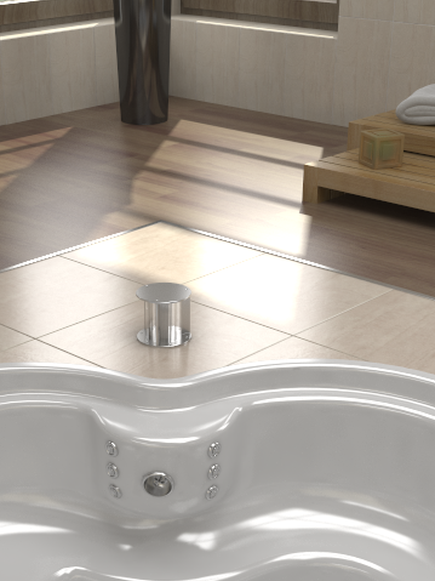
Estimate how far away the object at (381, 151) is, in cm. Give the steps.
Opposite edges: (359, 149), (403, 149)
Real size ≈ 16.5 cm
Size in pixels = 403 - 359 = 44 px
Focal length ≈ 1070 px
Distance from the camera = focal length * real size / size in pixels = 1070 * 16.5 / 44 = 401.2 cm
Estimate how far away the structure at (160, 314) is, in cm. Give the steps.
Opposite edges: (163, 282), (163, 346)
Real size ≈ 17.5 cm
Size in pixels = 346 - 282 = 64 px
Distance from the camera = focal length * real size / size in pixels = 1070 * 17.5 / 64 = 292.6 cm
